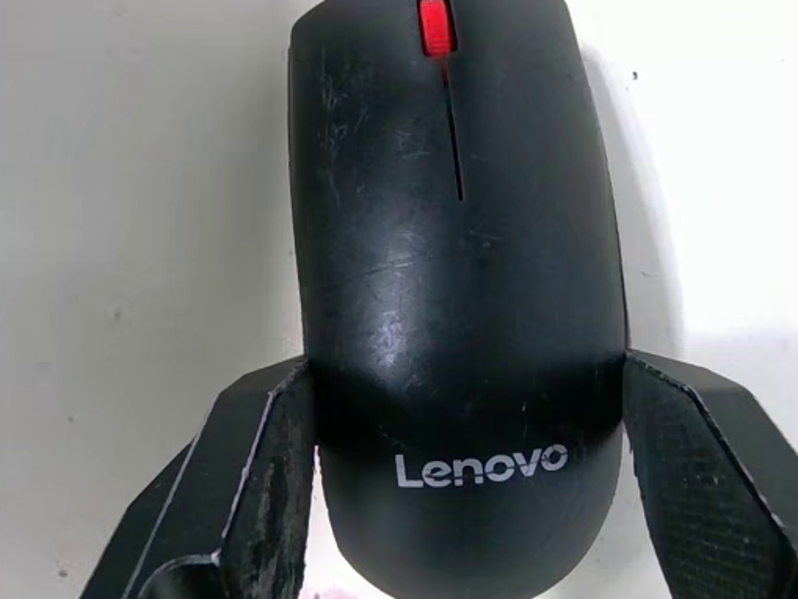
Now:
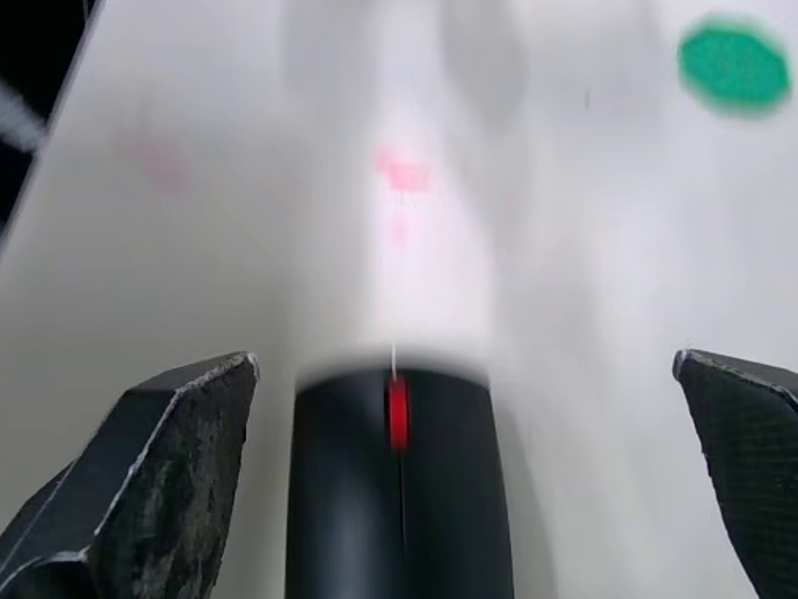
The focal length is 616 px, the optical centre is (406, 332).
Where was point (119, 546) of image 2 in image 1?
on the gripper
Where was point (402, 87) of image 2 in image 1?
out of view
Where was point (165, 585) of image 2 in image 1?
on the gripper
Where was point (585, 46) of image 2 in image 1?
out of view
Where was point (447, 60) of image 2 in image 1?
out of view
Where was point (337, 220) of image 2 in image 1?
out of view
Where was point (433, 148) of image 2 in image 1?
out of view
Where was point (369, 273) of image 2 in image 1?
out of view
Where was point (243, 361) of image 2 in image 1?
on the gripper
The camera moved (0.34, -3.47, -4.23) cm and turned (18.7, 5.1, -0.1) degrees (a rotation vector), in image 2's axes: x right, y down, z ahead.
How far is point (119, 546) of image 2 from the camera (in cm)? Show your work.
Match in image 1: it moves with the camera, so can't triangulate
Estimated depth ~ 5.9 cm
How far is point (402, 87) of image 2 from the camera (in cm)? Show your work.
Match in image 1: out of view, so can't triangulate
Estimated depth ~ 23.6 cm
